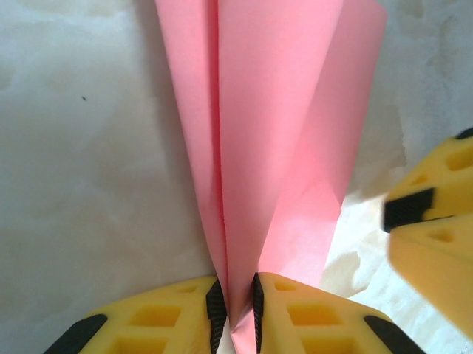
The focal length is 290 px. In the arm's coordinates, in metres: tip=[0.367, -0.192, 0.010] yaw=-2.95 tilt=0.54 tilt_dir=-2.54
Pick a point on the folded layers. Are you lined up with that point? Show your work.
Folded layers: pixel (273, 133)
Going straight down, the gripper lands at: (234, 285)
Offset right in the image: about 0.008 m
Offset up in the image: about 0.049 m
Image right, in the arm's axes = (cos(yaw), sin(yaw)) = (cos(-2.95), sin(-2.95)) = (-0.982, -0.190)
Image up, in the arm's axes = (-sin(yaw), cos(yaw)) = (0.190, -0.982)
Move = offset right * image right + offset up * image up = 0.008 * (-0.982, -0.190) + 0.049 * (0.190, -0.982) = (0.001, -0.050) m
Target = tip + move = (0.367, -0.192) + (0.001, -0.050) = (0.368, -0.242) m
Length of the move = sqrt(0.001^2 + (-0.050)^2) = 0.050 m
Lined up (within 0.02 m)? 0.050 >= 0.02, so no
